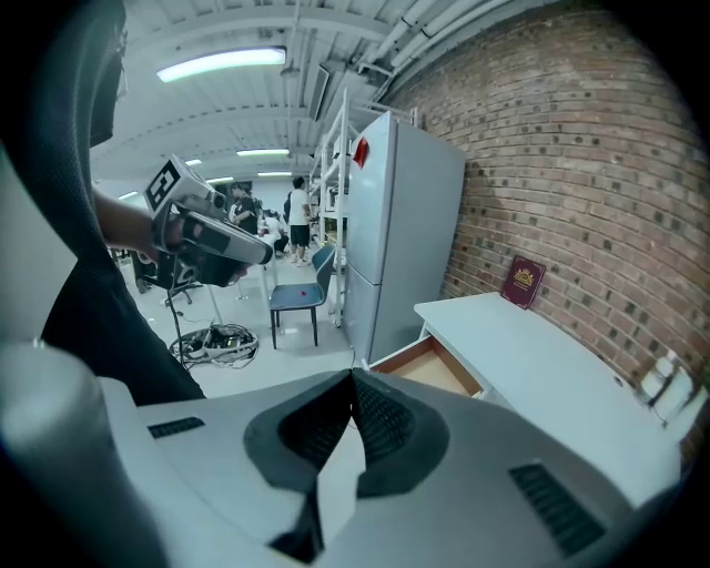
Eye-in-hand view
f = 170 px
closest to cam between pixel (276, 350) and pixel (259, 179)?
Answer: Pixel (276, 350) is closer.
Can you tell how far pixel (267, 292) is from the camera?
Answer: I'd say 133 cm.
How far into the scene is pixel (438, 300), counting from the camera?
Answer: 116 cm or so.
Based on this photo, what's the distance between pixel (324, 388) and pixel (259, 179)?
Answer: My estimate is 582 cm.
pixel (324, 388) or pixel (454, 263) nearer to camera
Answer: Looks like pixel (324, 388).
